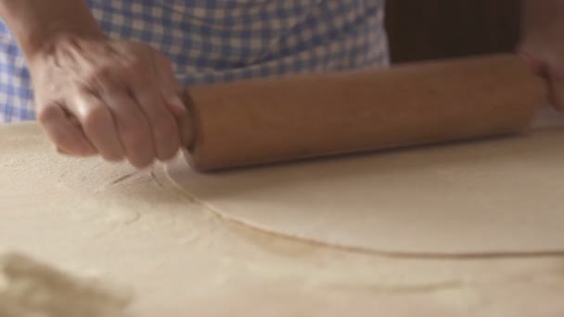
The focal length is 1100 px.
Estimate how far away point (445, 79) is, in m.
0.794
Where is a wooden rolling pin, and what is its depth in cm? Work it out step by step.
Pixel: (357, 110)
Opposite edges: (185, 130), (544, 88)
Span in the image = sqrt((544 - 185)^2 + (130 - 88)^2) = 361 px
True span: about 25.0 cm
Depth = focal length * true span / span in the image = 1100 * 25.0 / 361 = 76.2 cm
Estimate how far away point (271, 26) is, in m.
0.896
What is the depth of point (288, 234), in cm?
64.0
